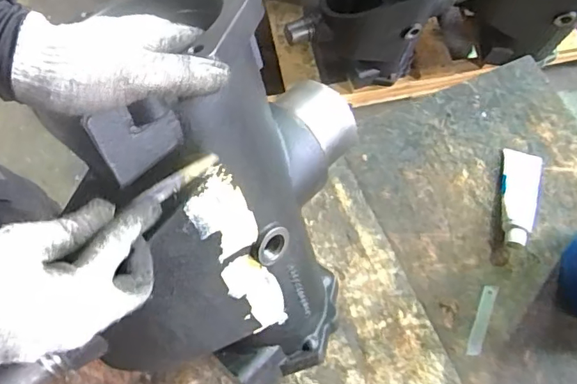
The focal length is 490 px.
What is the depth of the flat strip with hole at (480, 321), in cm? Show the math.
Edges: (491, 285), (471, 356)
Physical span ~ 10.3 cm
Span in the image = sqrt((491 - 471)**2 + (356 - 285)**2) = 74 px
Depth = focal length * physical span / span in the image = 490 * 10.3 / 74 = 68.2 cm
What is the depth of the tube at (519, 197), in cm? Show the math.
Edges: (523, 152), (518, 245)
Physical span ~ 13.7 cm
Span in the image = sqrt((523 - 518)**2 + (245 - 152)**2) = 93 px
Depth = focal length * physical span / span in the image = 490 * 13.7 / 93 = 72.2 cm
